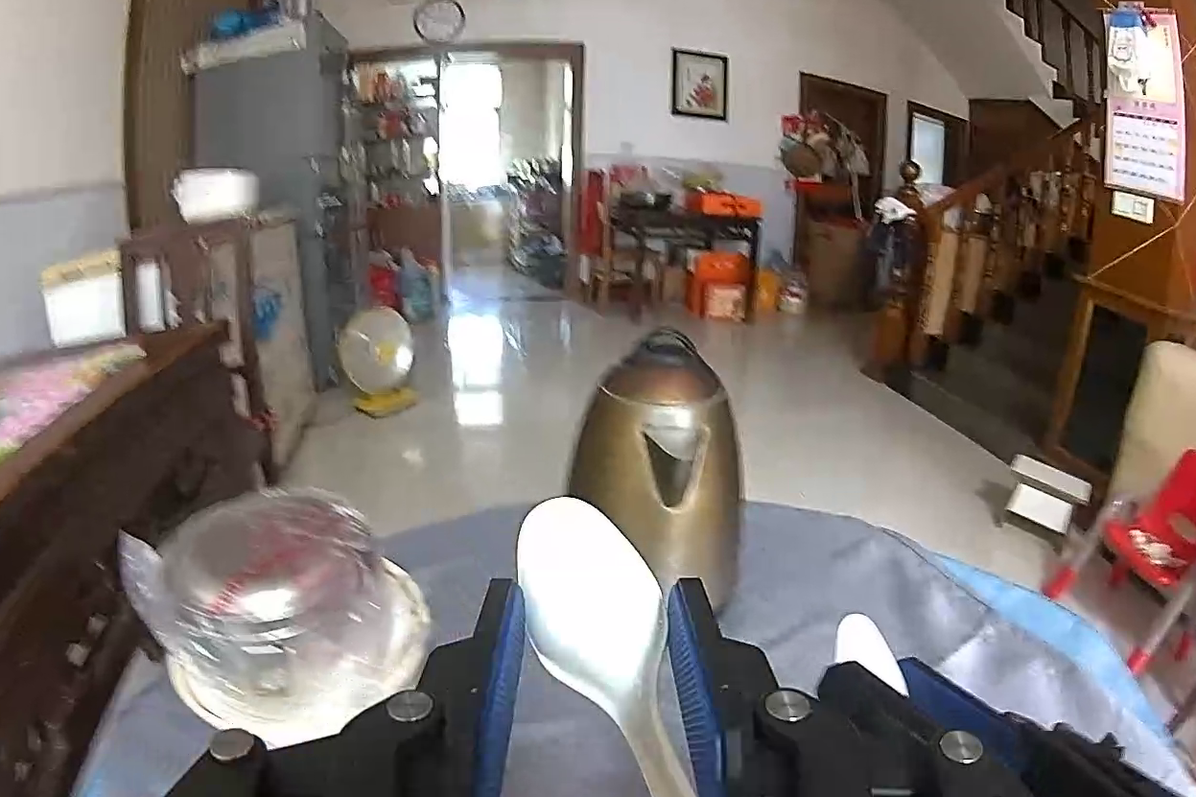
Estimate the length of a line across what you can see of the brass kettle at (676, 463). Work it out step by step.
Physical size ≈ 15.0 cm
Opposite edges: (599, 387), (740, 525)
Apparent size = √((740 - 599)² + (525 - 387)²) = 197 px
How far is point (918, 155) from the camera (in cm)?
432.8
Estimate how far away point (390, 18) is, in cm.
319.3
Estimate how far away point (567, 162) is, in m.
4.00
